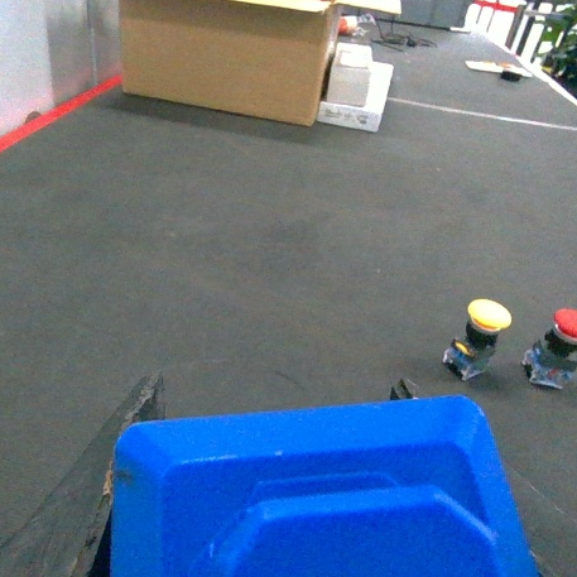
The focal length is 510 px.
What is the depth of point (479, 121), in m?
1.303
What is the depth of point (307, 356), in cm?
53.1
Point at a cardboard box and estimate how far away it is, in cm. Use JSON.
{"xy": [365, 116], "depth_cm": 113.8}
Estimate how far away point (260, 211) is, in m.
0.789
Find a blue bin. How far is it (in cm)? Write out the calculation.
Pixel: (390, 489)
Edges: (115, 486), (508, 486)
Apparent size = 508 - 115 = 393 px
True size ≈ 4.8 cm
Depth = focal length × true size / apparent size = 510 × 4.8 / 393 = 6.2 cm
